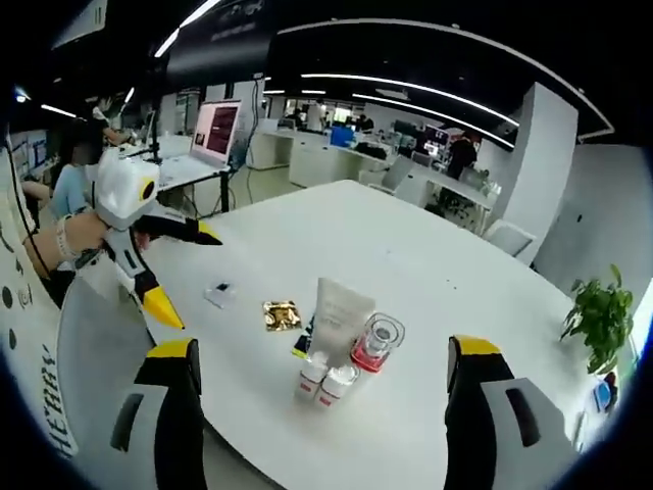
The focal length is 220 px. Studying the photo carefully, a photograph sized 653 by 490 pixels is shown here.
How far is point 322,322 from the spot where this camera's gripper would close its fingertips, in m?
0.09

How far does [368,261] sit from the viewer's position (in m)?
0.56

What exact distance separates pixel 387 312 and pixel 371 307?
263mm

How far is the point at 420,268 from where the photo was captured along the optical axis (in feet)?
1.88

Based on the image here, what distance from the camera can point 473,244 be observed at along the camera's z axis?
31.56 inches

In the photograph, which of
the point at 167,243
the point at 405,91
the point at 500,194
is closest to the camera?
the point at 167,243

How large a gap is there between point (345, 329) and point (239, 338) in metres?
0.21

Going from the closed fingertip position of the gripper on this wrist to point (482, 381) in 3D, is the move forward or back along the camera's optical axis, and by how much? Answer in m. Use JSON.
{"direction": "back", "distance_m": 0.075}

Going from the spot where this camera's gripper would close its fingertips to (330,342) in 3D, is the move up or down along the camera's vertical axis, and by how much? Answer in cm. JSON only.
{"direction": "down", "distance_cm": 5.1}

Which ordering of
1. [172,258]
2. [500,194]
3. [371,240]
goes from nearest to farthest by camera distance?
[172,258]
[371,240]
[500,194]

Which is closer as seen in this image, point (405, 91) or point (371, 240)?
point (371, 240)

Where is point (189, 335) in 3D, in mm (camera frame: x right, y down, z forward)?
(-228, 153, 295)

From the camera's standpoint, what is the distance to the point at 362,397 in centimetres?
26.4

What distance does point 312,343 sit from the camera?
0.790 feet

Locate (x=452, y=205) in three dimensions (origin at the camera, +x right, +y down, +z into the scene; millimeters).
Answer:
(1951, -603, 2812)

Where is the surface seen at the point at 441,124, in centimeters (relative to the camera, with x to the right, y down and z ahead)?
(271.4, -279.6, 385.8)

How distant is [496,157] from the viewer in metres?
3.53

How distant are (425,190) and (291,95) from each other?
14.505 feet

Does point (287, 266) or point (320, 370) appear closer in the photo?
point (320, 370)

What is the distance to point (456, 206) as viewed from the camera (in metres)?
2.81

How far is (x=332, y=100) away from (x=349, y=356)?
557.5 cm

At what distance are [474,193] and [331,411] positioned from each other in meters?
2.93

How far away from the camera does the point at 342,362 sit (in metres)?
0.20

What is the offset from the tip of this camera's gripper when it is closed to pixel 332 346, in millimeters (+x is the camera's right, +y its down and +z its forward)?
(-1, 57, 95)

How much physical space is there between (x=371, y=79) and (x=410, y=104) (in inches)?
46.21

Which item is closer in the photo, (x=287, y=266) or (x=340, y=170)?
(x=287, y=266)

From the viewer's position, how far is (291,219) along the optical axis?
2.265 feet
